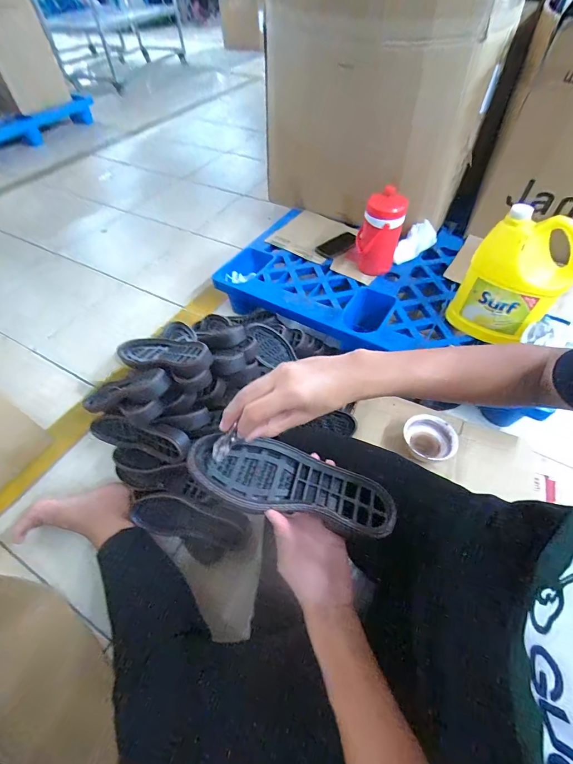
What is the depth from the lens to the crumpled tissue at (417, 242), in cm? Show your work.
Edge pixels: (393, 261), (435, 230)
Real span parallel to the image plane ≈ 17.1 cm
Span in pixels = √((435 − 393)² + (261 − 230)²) = 52 px
Focal length ≈ 340 px
Depth = focal length × real span ÷ span in pixels = 340 × 17.1 ÷ 52 = 111.8 cm
